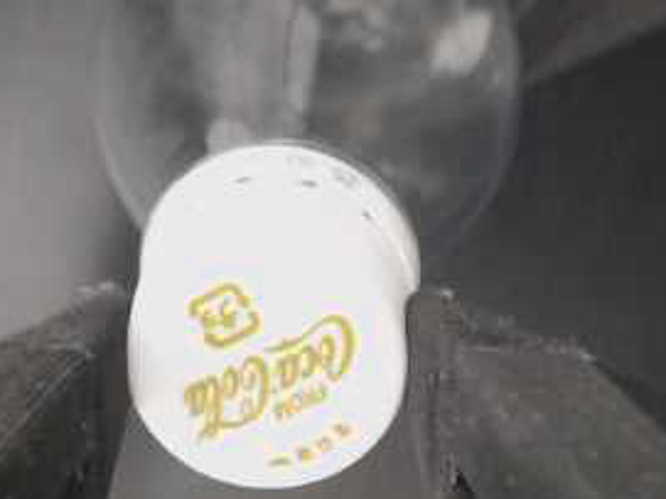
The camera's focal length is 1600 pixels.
distance from camera to the spot at x=492, y=365 (centimeters)?
The camera is separated from the spot at x=492, y=365 by 12.6 cm.

distance from camera to the spot at x=303, y=492 (centimeters)?
The camera is separated from the spot at x=303, y=492 by 39.1 cm.

distance from camera to the spot at x=143, y=185 (centimeters)?
The camera is separated from the spot at x=143, y=185 by 23.1 cm.

distance from camera to the spot at x=283, y=483 (centimeters)?
The camera is separated from the spot at x=283, y=483 by 16.9 cm.

